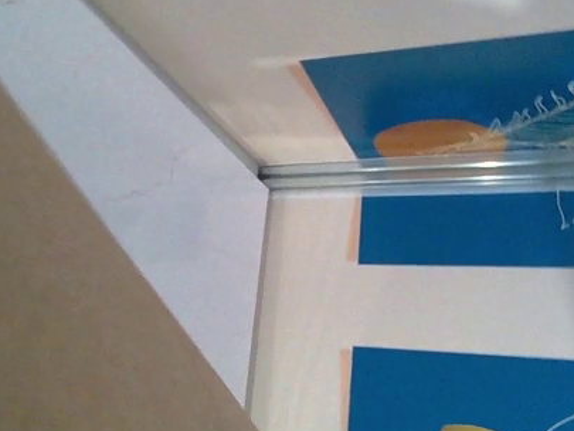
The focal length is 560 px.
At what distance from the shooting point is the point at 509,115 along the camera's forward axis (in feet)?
1.991

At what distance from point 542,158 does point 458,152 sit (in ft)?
0.330

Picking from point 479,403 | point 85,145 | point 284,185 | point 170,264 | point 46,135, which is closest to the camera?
point 46,135

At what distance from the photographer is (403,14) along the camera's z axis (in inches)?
18.12

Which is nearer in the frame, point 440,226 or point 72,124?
point 72,124

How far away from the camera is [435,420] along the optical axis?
26.49 inches

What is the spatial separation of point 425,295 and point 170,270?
0.343 meters

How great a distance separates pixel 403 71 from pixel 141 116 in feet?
0.822

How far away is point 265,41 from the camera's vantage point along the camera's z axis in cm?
51.4

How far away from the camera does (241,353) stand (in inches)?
27.50

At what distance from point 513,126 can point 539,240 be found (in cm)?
15.7

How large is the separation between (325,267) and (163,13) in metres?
0.410

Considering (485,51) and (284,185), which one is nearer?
(485,51)

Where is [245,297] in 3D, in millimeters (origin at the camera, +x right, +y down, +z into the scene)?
(-53, 105, 716)

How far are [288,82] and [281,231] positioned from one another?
0.278 m

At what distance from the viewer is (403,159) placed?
741mm

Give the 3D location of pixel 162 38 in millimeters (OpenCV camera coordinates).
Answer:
(-114, -161, 520)

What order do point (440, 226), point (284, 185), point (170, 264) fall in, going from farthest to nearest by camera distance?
1. point (284, 185)
2. point (440, 226)
3. point (170, 264)

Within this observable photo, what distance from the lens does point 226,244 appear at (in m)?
0.667

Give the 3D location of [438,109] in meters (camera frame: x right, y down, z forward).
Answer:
(0.164, -0.113, 0.606)

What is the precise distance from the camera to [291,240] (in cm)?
80.0

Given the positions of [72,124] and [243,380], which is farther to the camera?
[243,380]

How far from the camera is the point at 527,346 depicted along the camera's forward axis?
662mm
